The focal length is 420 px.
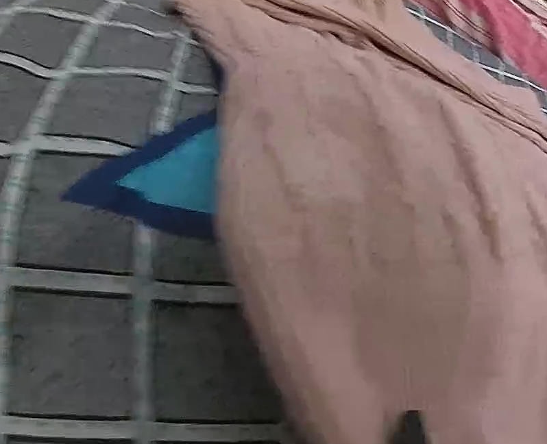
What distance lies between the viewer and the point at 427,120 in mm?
173

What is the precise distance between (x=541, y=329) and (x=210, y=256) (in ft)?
0.431

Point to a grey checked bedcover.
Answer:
(6, 320)

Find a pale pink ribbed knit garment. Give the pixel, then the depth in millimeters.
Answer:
(397, 251), 128 millimeters

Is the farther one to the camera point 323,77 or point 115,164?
point 323,77

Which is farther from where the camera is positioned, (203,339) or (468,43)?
(468,43)

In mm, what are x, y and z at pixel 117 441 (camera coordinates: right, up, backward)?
(-40, -48, -85)

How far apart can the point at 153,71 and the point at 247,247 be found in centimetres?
8.2

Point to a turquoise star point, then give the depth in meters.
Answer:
[169, 175], 0.120 meters

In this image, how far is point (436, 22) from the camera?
458 millimetres

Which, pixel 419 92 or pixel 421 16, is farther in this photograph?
pixel 421 16

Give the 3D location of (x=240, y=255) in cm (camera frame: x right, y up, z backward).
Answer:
(-0.8, -0.8, -10.7)

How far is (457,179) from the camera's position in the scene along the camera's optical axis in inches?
6.20

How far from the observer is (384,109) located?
0.531ft

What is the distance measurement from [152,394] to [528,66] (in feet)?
2.051

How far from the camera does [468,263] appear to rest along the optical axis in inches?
5.38

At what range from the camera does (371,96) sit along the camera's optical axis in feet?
0.540

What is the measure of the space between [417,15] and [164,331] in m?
0.483

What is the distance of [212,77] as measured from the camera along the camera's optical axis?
155mm

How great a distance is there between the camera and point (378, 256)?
0.409ft
